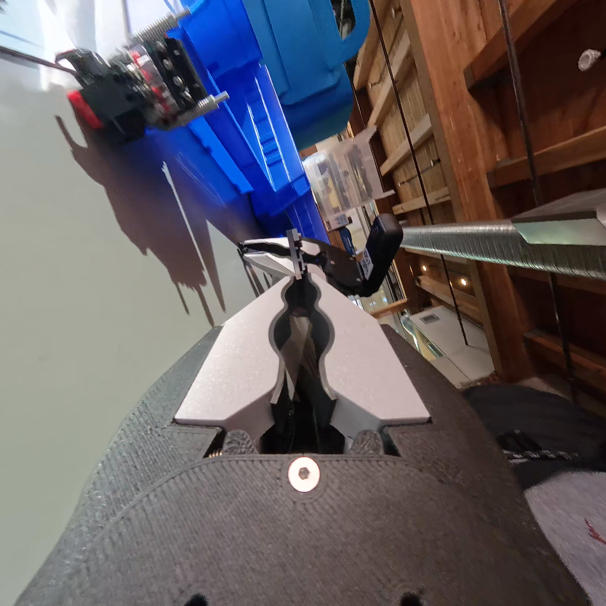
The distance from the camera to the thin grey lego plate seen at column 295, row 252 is 14.8cm.
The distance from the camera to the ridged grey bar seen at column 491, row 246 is 268.6cm.
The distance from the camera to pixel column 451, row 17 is 297.2cm.
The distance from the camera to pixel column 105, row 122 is 13.9cm.
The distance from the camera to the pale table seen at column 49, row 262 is 9.4cm.
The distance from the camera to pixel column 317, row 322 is 10.5cm.
